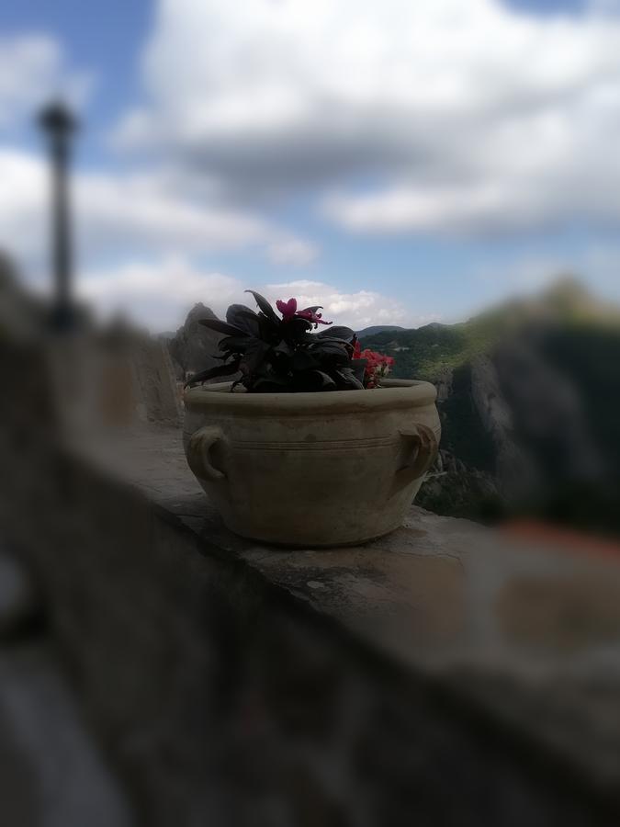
Question: Can you tell how far the pot rim located at column 314, row 400 is from the camera? Answer in metres. Just the number.
Answer: 1.41

Question: How far off is the terracotta planter located at column 312, row 458 from the pink flower located at column 301, row 313? Answer in metres. Just the number.
Answer: 0.27

Question: Does the gap between the lens and the terracotta planter located at column 312, row 458 exceed 0.82 metres?
Answer: yes

Question: What depth does the camera see the pot handle located at column 416, row 455 at? Answer in metres. Just the number.
Answer: 1.49

Question: depth of the pink flower located at column 301, row 313
Answer in metres. Just the number.
Answer: 1.55

Question: Estimate, in the real 3D scene, the distance from the pot handle located at column 416, row 455 to the pot rim located at column 314, row 400. Answer in metres. Just the number.
Answer: 0.20

Question: Is the gap between the camera and pixel column 365, row 527 smaller than 4 metres?
Answer: yes

